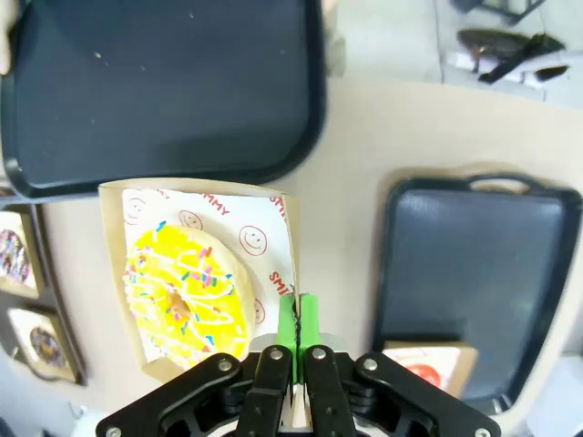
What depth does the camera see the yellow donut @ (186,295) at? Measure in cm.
Roughly 16.6 centimetres.
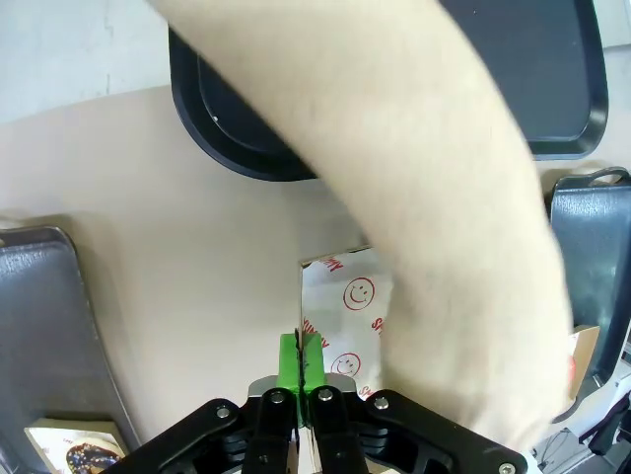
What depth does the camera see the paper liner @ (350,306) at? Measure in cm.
Roughly 16.3 centimetres.
